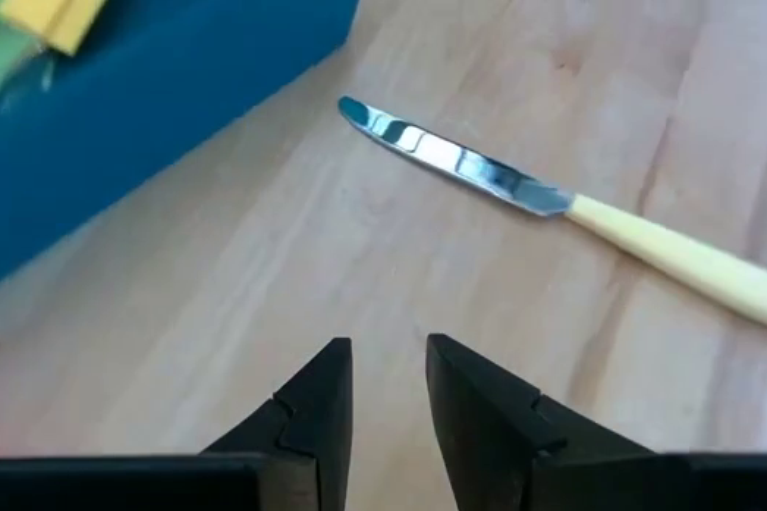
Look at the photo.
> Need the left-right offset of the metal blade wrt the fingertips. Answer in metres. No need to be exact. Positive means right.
+0.05
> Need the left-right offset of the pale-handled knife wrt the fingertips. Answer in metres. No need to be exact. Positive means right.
+0.15
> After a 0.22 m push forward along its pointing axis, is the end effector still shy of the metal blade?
No.
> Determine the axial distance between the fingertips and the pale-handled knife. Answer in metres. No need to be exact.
0.07
